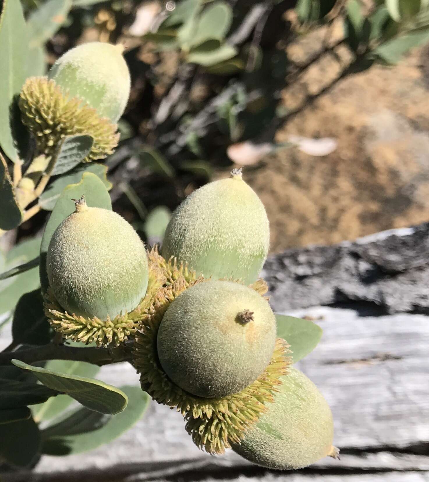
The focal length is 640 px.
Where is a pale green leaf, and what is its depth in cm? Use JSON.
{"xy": [80, 389], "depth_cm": 11.5}
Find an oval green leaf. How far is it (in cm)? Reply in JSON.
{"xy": [67, 208], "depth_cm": 13.5}
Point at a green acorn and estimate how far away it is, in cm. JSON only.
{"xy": [193, 408], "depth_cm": 11.7}
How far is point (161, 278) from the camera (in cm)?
12.5
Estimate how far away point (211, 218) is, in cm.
12.4
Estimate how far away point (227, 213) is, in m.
0.124
